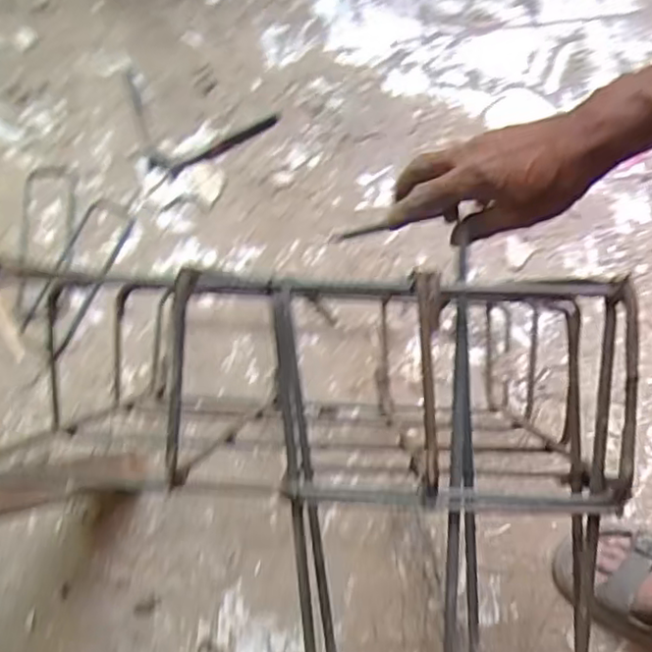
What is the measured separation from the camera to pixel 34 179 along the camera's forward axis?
3.403 ft

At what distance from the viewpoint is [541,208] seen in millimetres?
456

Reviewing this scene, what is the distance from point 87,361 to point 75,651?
0.377 meters

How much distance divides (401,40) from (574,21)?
0.307 m

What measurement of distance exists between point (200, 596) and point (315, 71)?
0.814 m

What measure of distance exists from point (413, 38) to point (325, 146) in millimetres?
260

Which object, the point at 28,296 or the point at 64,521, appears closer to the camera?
the point at 64,521

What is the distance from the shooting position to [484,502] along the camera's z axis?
454 mm

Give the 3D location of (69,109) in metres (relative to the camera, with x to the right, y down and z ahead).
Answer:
(-0.415, -0.350, 1.067)

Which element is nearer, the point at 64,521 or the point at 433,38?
the point at 64,521

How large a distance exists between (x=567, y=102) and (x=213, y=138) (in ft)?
1.931

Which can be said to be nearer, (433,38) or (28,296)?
(28,296)

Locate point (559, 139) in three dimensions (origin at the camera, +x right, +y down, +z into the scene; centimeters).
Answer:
(15.4, -12.3, 43.6)

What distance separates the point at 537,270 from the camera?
3.335ft

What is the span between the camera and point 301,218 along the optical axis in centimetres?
101.8

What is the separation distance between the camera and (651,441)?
35.75 inches

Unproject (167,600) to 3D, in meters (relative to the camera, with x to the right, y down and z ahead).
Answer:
(-0.203, 0.351, 0.843)

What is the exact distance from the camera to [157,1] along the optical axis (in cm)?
113.1

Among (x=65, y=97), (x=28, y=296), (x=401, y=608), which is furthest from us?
(x=65, y=97)

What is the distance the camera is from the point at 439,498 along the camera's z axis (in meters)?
0.455

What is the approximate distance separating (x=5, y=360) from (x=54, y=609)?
13.55 inches

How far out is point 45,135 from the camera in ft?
3.481

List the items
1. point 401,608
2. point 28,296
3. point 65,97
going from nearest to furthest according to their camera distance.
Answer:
point 401,608
point 28,296
point 65,97
